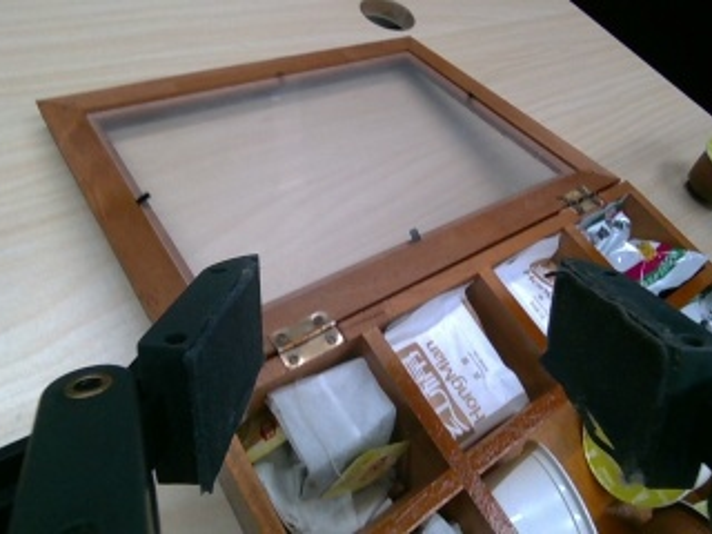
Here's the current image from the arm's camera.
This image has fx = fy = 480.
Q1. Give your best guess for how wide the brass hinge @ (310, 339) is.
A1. 1.4 cm.

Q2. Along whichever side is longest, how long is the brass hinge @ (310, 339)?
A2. 2.3 cm.

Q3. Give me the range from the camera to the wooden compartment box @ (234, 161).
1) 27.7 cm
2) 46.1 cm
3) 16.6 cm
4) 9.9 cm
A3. 1) 27.7 cm

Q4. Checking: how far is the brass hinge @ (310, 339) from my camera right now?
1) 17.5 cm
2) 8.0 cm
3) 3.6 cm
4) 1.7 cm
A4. 1) 17.5 cm

